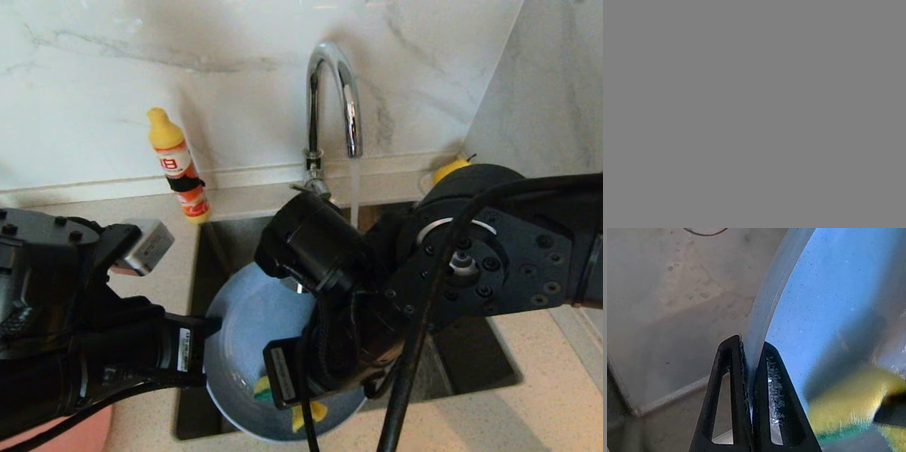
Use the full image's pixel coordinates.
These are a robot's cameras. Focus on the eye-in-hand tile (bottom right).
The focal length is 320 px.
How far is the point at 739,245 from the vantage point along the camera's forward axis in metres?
0.54

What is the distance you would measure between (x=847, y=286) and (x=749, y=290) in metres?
0.38

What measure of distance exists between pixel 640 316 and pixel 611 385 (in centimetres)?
11.1

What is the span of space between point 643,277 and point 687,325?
98 millimetres

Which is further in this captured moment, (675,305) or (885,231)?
(675,305)

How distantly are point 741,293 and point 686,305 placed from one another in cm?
9.5

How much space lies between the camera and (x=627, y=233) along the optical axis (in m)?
0.47

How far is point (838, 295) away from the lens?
172 mm

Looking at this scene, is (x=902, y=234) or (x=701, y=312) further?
(x=701, y=312)

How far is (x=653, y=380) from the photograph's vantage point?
1.520 ft

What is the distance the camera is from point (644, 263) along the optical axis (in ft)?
1.55

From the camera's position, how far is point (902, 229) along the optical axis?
7.02 inches

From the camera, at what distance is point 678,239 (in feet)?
1.64

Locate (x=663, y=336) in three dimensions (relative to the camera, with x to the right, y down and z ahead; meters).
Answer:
(-0.142, -0.006, 0.476)

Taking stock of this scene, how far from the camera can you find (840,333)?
183mm

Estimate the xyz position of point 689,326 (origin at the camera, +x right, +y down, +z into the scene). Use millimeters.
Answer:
(-106, -21, 494)

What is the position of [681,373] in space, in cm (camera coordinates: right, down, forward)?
(-11.6, 5.1, 48.1)

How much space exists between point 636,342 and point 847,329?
1.168ft

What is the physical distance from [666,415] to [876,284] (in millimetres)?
354

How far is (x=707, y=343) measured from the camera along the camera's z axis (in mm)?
503
